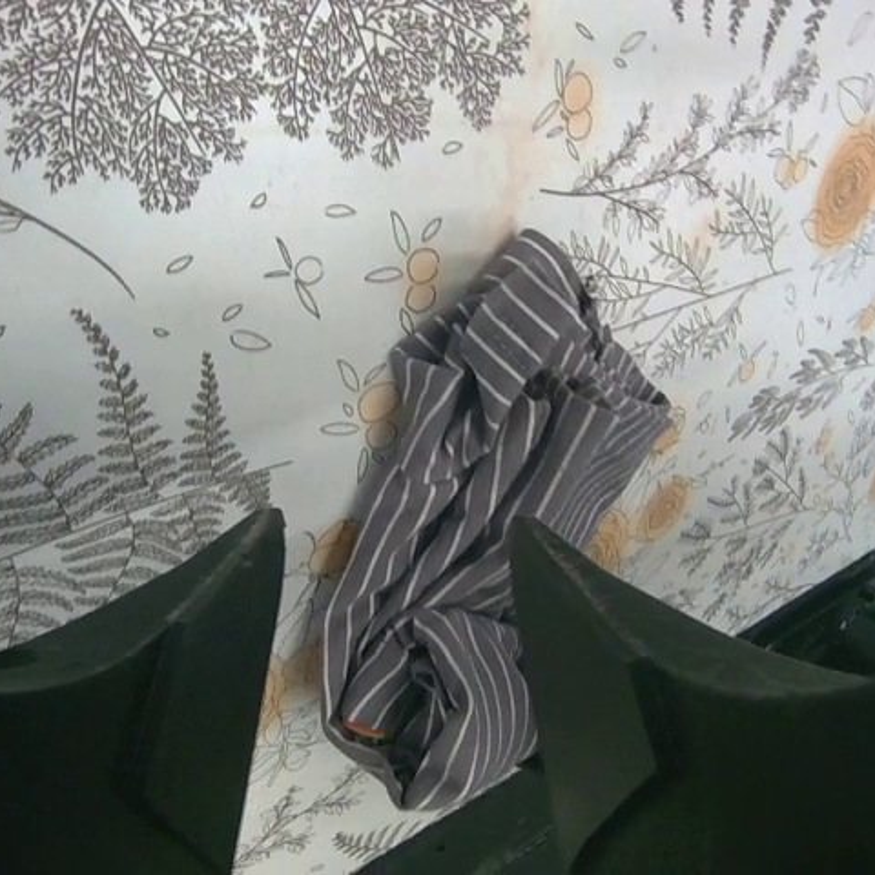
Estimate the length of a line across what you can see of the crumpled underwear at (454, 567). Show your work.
True span: about 15.1 cm
Edge pixels: (370, 772), (577, 274)
Span in pixels = sqrt((577 - 370)^2 + (772 - 274)^2) = 539 px
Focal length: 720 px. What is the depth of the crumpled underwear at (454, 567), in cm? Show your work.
Depth = focal length * true span / span in pixels = 720 * 15.1 / 539 = 20.2 cm
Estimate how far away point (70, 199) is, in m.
0.130
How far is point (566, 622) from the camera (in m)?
0.102
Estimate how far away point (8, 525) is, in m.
0.148
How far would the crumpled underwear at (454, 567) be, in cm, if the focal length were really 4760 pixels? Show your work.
Depth = focal length * true span / span in pixels = 4760 * 15.1 / 539 = 133.4 cm
